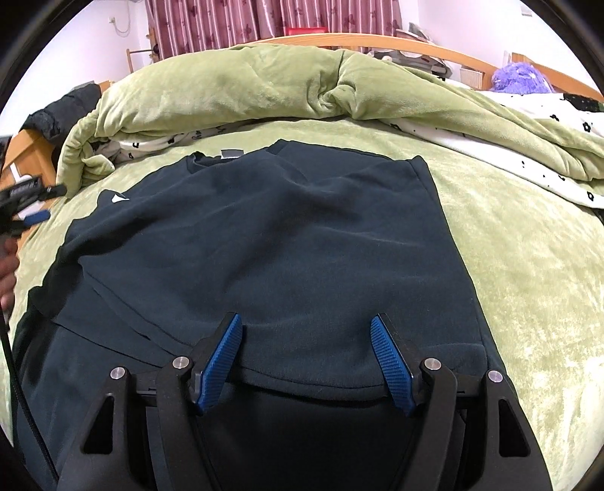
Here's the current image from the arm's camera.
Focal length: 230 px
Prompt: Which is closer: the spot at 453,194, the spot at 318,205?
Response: The spot at 318,205.

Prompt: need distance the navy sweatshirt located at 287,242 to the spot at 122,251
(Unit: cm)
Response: About 16.4 centimeters.

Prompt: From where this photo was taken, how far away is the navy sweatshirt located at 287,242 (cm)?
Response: About 16.2 centimeters.

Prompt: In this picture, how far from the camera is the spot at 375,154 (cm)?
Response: About 28.2 centimeters.

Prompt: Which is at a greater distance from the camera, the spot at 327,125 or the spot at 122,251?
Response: The spot at 327,125.

